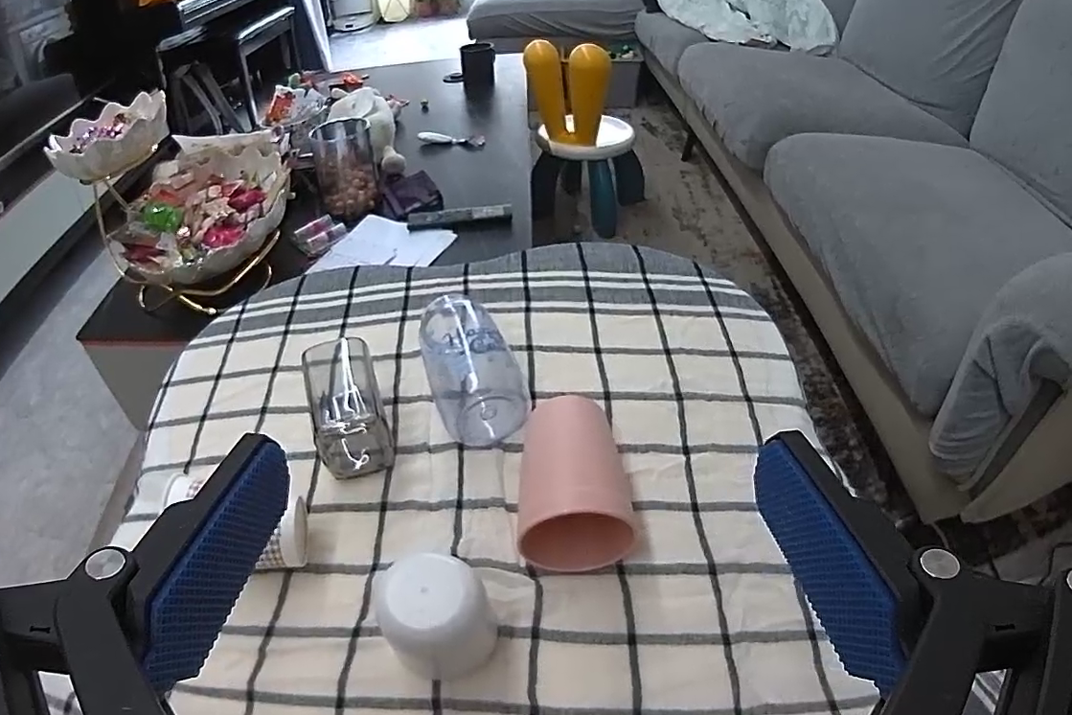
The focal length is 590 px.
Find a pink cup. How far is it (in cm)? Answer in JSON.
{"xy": [573, 490], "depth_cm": 33.0}
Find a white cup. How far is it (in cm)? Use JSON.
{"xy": [435, 614], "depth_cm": 27.7}
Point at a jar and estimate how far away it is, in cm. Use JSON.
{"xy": [345, 151], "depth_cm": 87.8}
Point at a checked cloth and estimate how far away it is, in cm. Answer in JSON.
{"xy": [669, 702], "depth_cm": 27.1}
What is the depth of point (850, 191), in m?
0.91
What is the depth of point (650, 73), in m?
2.37
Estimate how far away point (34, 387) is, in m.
1.19
